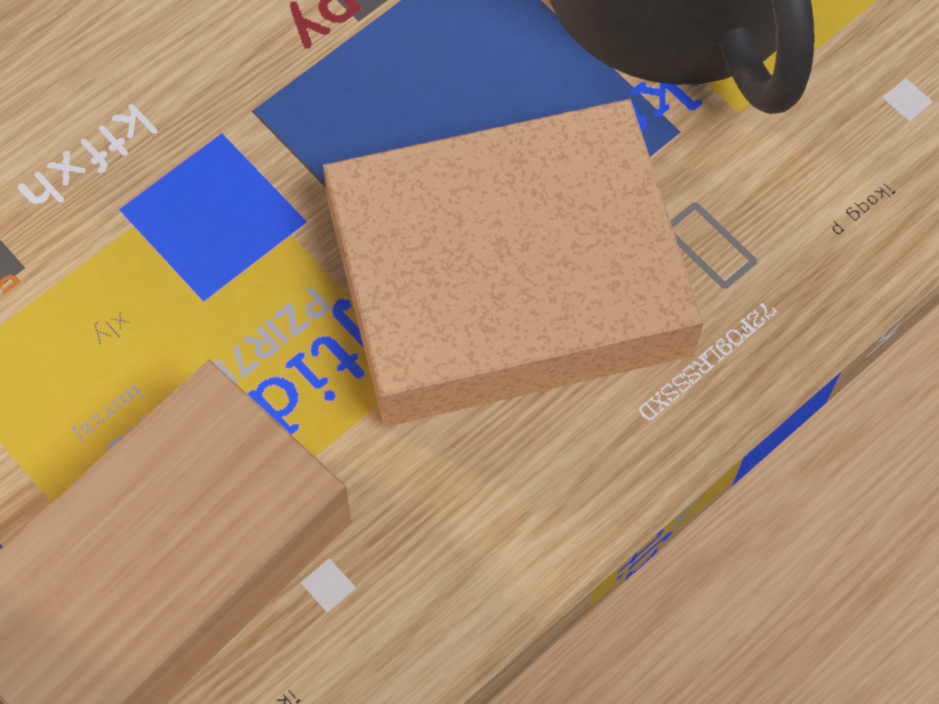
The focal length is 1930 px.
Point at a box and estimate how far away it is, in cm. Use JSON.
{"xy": [511, 262], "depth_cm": 53.0}
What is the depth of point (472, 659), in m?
0.51
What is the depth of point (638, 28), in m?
0.56
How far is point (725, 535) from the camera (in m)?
1.46
